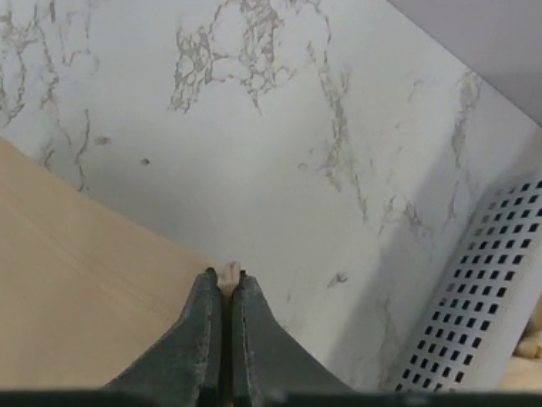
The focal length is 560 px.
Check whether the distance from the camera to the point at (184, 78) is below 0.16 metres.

No.

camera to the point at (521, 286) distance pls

The camera is 28.5 centimetres from the point at (521, 286).

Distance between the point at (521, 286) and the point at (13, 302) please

roughly 25.0 centimetres

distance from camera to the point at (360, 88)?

36.5 centimetres from the camera.

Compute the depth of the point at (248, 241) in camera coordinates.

33.9 centimetres from the camera.

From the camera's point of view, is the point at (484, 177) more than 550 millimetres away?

No.

